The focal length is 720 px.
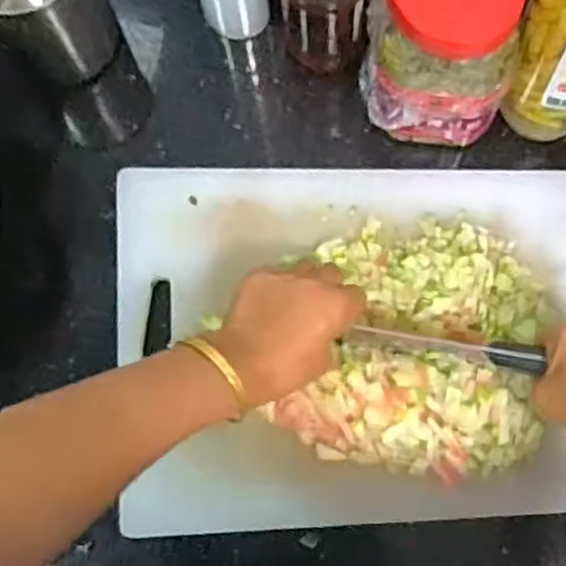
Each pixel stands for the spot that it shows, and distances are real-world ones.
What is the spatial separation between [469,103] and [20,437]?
413 mm

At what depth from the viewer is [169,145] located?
80.5 centimetres

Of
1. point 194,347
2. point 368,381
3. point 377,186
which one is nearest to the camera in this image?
point 194,347

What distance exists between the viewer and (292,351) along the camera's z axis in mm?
451

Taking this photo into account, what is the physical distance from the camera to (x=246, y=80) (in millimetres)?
788

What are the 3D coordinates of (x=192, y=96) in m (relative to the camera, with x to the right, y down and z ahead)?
(-0.081, -0.175, 0.791)

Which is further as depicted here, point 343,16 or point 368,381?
point 343,16

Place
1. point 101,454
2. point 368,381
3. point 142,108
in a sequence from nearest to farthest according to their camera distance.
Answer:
point 101,454, point 368,381, point 142,108

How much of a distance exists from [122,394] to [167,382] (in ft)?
0.094

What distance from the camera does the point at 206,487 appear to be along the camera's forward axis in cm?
56.7

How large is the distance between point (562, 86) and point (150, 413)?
1.301 ft

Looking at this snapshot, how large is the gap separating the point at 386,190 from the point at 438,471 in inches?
9.42

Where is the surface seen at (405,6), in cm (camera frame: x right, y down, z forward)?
(8.9, -18.7, 53.5)

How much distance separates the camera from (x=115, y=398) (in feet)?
1.238

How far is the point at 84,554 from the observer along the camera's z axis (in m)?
0.562

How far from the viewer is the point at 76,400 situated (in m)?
0.360

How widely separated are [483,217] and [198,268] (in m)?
0.239

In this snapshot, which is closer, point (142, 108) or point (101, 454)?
point (101, 454)

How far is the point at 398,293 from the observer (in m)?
0.576

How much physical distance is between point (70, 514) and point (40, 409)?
0.053 meters

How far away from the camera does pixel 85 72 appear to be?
0.689m

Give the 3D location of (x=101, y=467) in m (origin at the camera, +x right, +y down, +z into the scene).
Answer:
(-0.088, 0.093, 0.367)
